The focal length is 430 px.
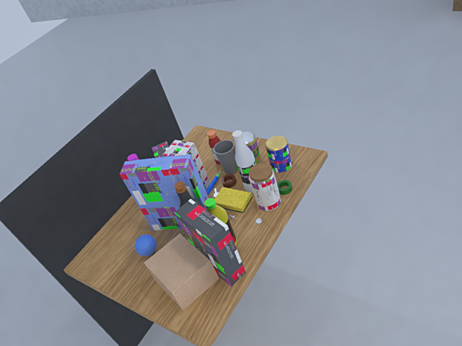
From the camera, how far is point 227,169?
1.499 meters

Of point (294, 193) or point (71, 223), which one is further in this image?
point (71, 223)

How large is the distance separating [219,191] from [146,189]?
0.268 meters

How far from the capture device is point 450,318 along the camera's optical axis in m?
1.728

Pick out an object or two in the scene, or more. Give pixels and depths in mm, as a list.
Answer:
- sponge (233, 200): 1389 mm

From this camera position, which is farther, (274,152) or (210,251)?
(274,152)

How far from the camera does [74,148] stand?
1468mm

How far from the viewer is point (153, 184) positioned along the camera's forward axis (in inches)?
49.29

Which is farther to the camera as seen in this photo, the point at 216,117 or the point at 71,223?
the point at 216,117

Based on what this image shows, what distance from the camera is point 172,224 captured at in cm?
137.8

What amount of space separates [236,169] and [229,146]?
0.086m

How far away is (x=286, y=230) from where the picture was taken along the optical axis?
2.253 meters

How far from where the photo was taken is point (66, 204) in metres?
1.489

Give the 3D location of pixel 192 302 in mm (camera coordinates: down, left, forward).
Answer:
(357, 106, 1178)

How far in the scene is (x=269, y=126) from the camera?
2.926 meters

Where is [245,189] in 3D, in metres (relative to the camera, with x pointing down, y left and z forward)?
(0.055, -0.047, 1.443)

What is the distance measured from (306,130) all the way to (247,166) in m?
1.540

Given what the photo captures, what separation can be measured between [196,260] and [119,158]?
0.656 metres
